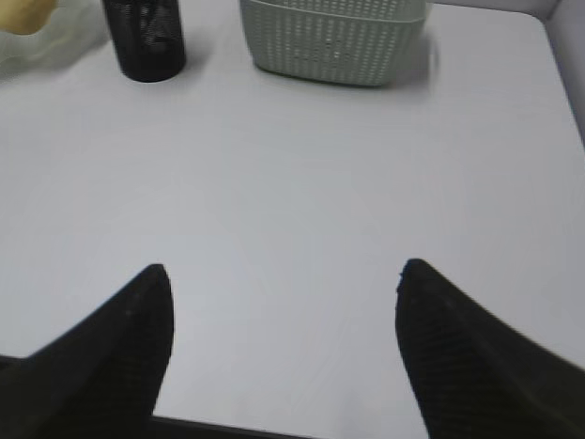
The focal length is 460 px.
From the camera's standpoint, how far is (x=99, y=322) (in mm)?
88

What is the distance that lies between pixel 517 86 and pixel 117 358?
554 mm

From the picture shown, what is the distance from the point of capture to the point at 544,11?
2.031 ft

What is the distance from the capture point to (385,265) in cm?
38.4

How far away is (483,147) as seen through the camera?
467 mm

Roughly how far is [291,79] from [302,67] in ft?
0.075

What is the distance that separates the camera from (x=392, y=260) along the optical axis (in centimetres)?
38.7

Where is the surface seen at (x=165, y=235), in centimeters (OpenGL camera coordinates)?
(-10.8, -1.3, -39.3)

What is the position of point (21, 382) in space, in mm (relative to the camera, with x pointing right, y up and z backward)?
(-41, -24, -70)

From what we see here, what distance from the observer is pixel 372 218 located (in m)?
0.411

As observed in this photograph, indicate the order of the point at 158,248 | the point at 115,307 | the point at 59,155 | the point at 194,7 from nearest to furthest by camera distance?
1. the point at 115,307
2. the point at 158,248
3. the point at 59,155
4. the point at 194,7

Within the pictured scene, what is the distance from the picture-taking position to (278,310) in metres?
0.358

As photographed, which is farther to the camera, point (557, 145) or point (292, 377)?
point (557, 145)

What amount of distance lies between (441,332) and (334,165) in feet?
1.179

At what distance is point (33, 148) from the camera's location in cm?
44.2

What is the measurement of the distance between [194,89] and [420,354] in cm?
45.2

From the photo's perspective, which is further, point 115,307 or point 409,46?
point 409,46

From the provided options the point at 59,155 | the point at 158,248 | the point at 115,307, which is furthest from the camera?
the point at 59,155

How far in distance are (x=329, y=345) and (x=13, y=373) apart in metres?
0.289

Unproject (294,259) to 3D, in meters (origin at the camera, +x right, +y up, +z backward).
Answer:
(0.002, -0.034, -0.384)

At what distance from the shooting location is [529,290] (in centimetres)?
37.7

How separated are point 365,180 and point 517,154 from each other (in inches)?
6.32

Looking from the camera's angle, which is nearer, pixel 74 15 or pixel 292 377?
pixel 292 377
